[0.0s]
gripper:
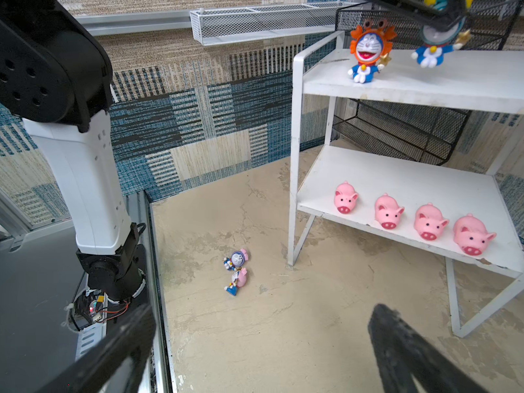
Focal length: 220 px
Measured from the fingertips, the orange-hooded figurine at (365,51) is 24.1 cm away.
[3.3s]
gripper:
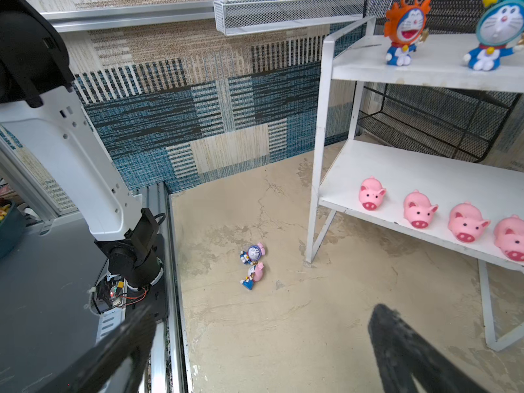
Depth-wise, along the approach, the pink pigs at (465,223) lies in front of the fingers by 15.1 cm.
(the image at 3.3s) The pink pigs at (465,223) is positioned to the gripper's right.
